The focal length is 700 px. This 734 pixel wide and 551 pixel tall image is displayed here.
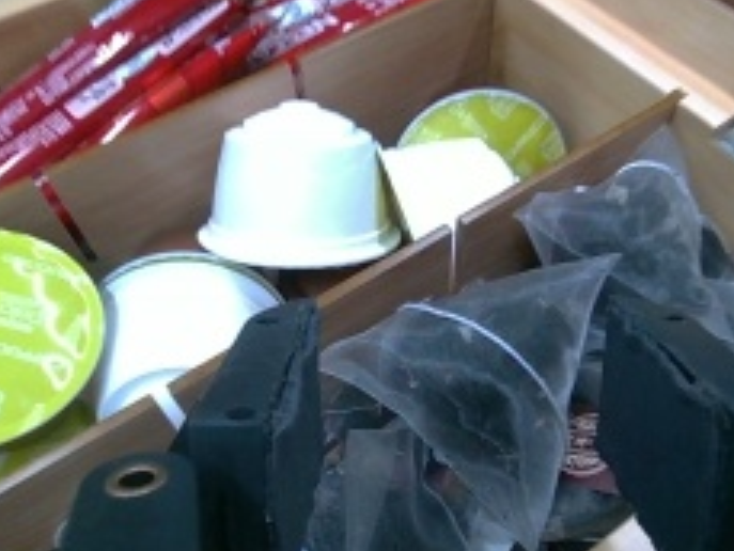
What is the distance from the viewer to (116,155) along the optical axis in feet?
0.57

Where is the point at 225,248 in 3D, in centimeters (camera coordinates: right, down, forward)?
(-3.4, -0.6, 17.1)

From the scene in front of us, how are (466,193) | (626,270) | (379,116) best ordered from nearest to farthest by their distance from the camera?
(626,270), (466,193), (379,116)

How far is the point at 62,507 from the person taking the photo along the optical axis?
132 mm

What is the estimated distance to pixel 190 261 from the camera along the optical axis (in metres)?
0.17

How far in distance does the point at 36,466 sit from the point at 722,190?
0.16 meters

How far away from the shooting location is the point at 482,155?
0.18 m

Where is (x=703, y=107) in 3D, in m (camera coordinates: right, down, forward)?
(0.082, -0.041, 0.166)

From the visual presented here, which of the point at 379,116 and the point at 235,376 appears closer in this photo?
the point at 235,376

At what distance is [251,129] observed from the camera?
173 millimetres

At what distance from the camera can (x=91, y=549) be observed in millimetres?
57

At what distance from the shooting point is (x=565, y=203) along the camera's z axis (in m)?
0.15

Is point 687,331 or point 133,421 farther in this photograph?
point 133,421

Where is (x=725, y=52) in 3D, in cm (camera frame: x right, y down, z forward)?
(8.8, -5.5, 16.8)

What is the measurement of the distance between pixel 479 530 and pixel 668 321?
0.07m

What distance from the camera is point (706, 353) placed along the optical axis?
0.255 ft

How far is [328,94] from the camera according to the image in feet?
0.65

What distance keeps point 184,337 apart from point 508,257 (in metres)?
0.08

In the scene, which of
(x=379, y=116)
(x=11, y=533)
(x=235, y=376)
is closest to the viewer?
(x=235, y=376)

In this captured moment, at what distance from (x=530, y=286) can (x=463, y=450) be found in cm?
3.7

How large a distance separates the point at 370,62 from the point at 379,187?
1.71 inches

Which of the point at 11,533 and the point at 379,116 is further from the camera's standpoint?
the point at 379,116
